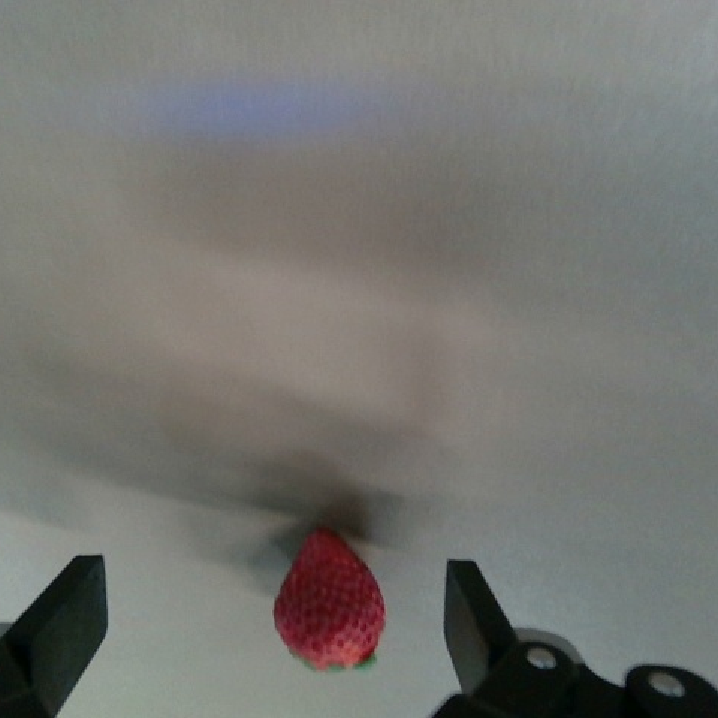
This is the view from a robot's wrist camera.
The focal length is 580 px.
Is the breadth of the red strawberry smaller than 6.3 cm? Write 1 for yes and 0 for no. -> 1
depth of the red strawberry -> 15.6 cm
